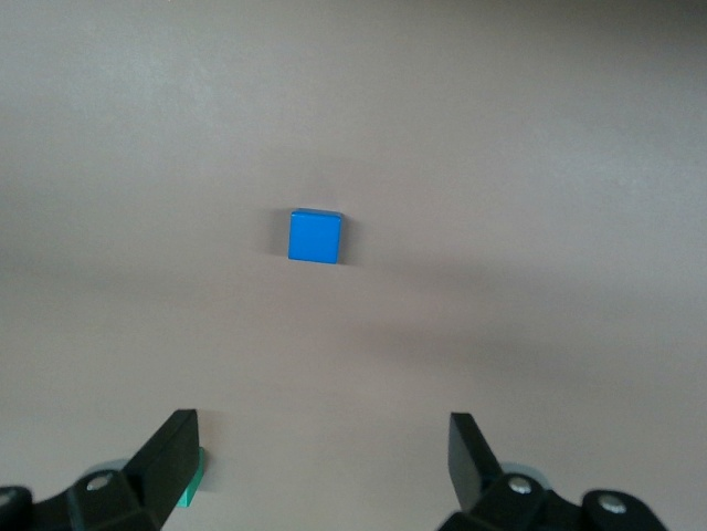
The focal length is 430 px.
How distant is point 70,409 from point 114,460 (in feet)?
0.28

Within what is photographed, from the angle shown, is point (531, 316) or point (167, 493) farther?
point (531, 316)

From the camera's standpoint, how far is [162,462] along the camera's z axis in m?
0.12

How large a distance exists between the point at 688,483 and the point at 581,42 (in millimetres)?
579

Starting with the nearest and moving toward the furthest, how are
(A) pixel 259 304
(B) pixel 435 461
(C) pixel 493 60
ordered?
1. (C) pixel 493 60
2. (A) pixel 259 304
3. (B) pixel 435 461

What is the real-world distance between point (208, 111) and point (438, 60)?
0.25 meters

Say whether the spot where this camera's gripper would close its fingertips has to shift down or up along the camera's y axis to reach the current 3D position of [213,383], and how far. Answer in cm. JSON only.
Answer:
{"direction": "down", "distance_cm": 8.3}

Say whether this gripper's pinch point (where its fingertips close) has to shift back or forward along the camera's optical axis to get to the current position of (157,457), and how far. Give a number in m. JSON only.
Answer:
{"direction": "back", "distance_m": 0.045}

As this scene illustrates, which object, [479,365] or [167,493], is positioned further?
[479,365]

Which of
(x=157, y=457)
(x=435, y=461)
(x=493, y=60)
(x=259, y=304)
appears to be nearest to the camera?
(x=157, y=457)

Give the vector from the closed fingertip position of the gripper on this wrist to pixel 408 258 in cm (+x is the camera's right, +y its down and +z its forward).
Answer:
(7.0, -7.0, 32.9)

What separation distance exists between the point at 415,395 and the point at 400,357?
55 mm

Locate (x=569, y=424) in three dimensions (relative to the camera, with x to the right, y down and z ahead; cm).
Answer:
(27.4, 20.2, 54.5)

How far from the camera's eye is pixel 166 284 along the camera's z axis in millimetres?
495

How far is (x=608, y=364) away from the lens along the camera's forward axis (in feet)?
1.73

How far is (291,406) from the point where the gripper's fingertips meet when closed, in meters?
0.39

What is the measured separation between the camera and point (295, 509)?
1.863 feet

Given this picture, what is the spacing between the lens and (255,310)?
503mm

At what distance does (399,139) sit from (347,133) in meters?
0.06

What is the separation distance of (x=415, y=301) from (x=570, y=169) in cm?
22.7

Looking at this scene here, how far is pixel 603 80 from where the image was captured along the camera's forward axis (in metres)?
0.45

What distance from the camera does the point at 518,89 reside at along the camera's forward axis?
45.3cm

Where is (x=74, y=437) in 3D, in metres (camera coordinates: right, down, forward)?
(-0.358, 0.216, 0.538)

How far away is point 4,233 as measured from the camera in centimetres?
47.8

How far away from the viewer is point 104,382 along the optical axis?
52.1 centimetres

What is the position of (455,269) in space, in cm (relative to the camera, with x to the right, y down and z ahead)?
(11.5, 0.2, 49.6)

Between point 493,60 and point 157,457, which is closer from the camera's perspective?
point 157,457
